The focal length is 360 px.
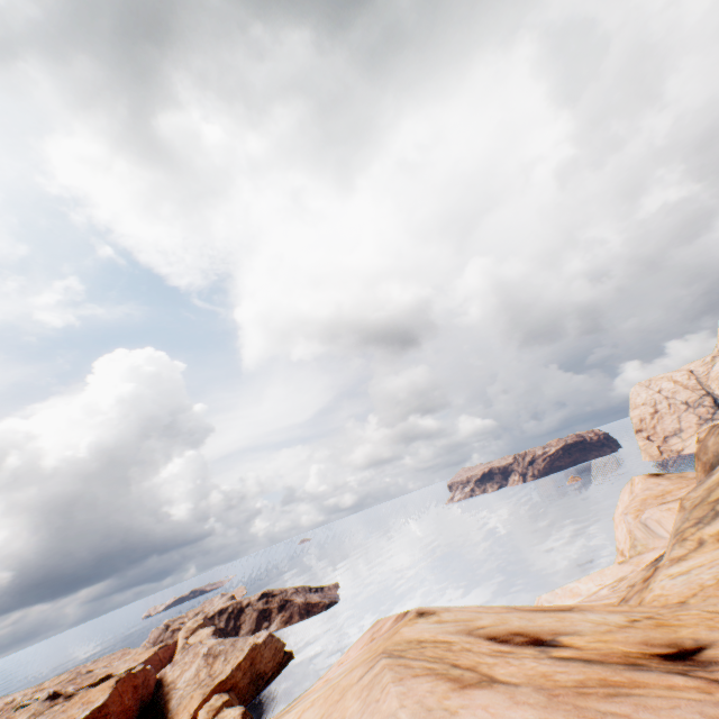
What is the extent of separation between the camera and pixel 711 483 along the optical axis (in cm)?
1100

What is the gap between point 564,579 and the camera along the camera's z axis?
64.4 m

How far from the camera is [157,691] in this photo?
70250 millimetres

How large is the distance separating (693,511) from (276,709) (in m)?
72.0

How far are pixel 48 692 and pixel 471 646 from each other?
10082 centimetres

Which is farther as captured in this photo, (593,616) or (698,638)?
(593,616)

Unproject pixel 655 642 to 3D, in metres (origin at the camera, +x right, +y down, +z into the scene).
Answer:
(3.70, 3.53, 4.49)

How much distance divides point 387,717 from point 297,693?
77015mm

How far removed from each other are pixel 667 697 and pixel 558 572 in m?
82.8

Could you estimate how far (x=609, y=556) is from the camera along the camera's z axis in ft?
219

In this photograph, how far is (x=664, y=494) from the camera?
936 inches

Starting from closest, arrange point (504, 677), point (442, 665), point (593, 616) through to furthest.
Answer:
1. point (504, 677)
2. point (442, 665)
3. point (593, 616)

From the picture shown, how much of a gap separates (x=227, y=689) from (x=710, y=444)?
7674 cm

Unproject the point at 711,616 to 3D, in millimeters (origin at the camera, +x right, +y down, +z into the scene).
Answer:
(5109, 3724, 5215)

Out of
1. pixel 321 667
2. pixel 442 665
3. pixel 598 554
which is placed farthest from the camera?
pixel 598 554

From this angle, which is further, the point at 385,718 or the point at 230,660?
the point at 230,660

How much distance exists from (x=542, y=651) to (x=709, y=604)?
12.4 feet

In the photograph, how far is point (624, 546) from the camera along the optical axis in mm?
31094

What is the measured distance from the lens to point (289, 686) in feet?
205

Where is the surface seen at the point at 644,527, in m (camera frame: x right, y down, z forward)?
(14.33, 8.45, 18.09)

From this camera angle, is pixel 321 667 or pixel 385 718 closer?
pixel 385 718

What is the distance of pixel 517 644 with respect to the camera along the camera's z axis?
15.2 ft

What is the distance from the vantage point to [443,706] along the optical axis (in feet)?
9.84
